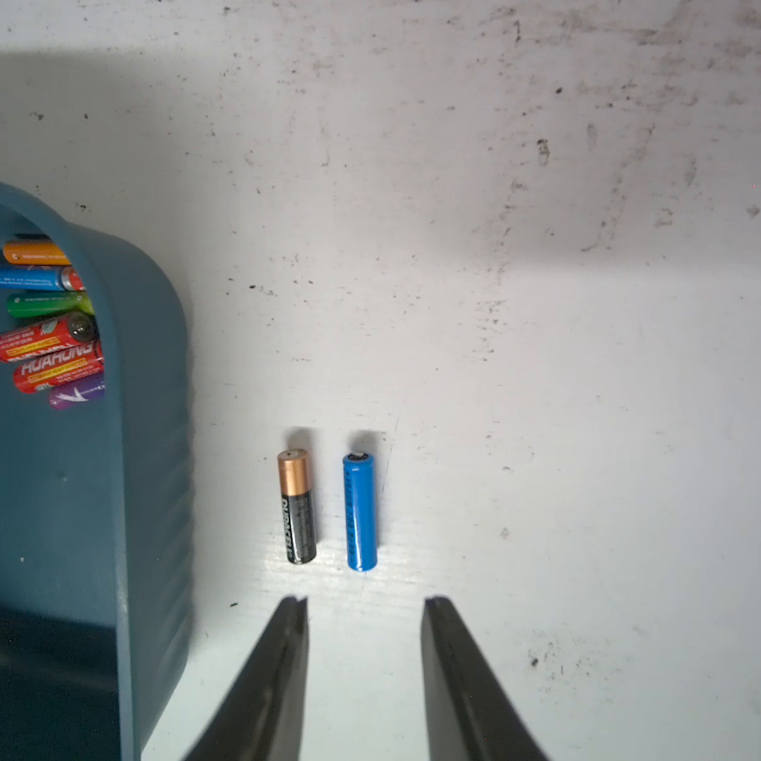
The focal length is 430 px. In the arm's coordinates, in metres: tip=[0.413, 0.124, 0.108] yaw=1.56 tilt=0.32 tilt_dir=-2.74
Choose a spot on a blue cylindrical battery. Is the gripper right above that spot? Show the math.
Blue cylindrical battery: pixel (359, 463)
Where the gripper would land: (384, 460)
Error right in the picture ~ -0.009 m
Error up in the picture ~ 0.002 m
Picture right, in the arm's axes = (cos(yaw), sin(yaw)) = (cos(1.56), sin(1.56)) = (0.011, 1.000)
Picture up, in the arm's axes = (-sin(yaw), cos(yaw)) = (-1.000, 0.011)
Move = error right * picture right + error up * picture up = -0.009 * (0.011, 1.000) + 0.002 * (-1.000, 0.011) = (-0.002, -0.009) m
Target = tip + move = (0.413, 0.124) + (-0.002, -0.009) = (0.411, 0.115) m
Distance to move = sqrt((-0.002)**2 + (-0.009)**2) = 0.009 m
Lined up (within 0.02 m)? 0.009 < 0.02, so yes
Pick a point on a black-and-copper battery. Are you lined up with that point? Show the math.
Black-and-copper battery: pixel (292, 461)
Where the gripper would land: (384, 460)
Error right in the picture ~ -0.039 m
Error up in the picture ~ 0.002 m
Picture right, in the arm's axes = (cos(yaw), sin(yaw)) = (cos(1.56), sin(1.56)) = (0.011, 1.000)
Picture up, in the arm's axes = (-sin(yaw), cos(yaw)) = (-1.000, 0.011)
Move = error right * picture right + error up * picture up = -0.039 * (0.011, 1.000) + 0.002 * (-1.000, 0.011) = (-0.002, -0.039) m
Target = tip + move = (0.413, 0.124) + (-0.002, -0.039) = (0.411, 0.085) m
Distance to move = sqrt((-0.002)**2 + (-0.039)**2) = 0.039 m
Lined up (within 0.02 m)? 0.039 >= 0.02, so no
